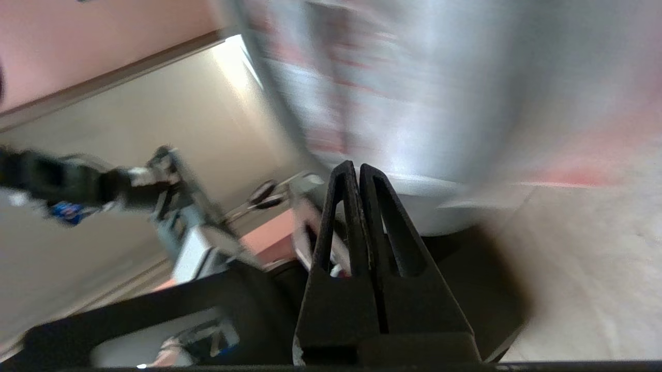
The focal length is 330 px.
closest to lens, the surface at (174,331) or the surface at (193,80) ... The surface at (174,331).
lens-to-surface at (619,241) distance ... 14.8in.
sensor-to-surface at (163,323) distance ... 15.1in.
